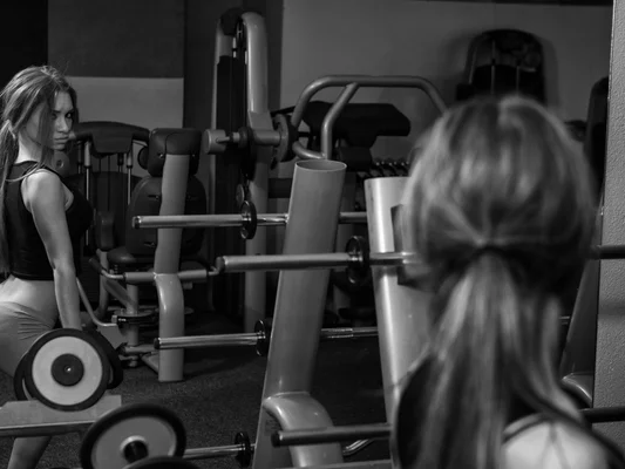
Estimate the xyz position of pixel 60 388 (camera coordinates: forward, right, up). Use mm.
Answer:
(1700, -463, -283)

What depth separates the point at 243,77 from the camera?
16.3ft

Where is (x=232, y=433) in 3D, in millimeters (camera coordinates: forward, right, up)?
(3354, -289, -720)

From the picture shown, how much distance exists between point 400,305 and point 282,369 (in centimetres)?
46

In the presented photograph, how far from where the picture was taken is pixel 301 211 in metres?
2.04

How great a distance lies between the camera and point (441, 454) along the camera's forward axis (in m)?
0.89

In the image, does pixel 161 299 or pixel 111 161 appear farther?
pixel 111 161

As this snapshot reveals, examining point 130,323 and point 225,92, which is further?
point 225,92

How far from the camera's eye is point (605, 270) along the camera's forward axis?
2060 mm

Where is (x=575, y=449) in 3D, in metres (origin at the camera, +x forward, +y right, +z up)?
(0.82, 0.23, -0.19)

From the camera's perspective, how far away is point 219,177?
544cm

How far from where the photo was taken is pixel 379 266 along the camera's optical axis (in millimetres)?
1834

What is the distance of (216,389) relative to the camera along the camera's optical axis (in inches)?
154

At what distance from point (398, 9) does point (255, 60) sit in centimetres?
149

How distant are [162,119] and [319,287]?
3.62 metres

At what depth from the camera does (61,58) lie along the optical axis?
5.35m

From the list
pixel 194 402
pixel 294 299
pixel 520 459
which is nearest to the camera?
pixel 520 459

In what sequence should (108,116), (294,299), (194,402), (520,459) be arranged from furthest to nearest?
(108,116), (194,402), (294,299), (520,459)

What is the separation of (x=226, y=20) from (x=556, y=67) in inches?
72.9

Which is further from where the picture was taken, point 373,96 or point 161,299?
point 373,96

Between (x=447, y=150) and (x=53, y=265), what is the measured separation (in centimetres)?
163

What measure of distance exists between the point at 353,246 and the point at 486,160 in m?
0.88

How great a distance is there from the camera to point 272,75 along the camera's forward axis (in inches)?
218
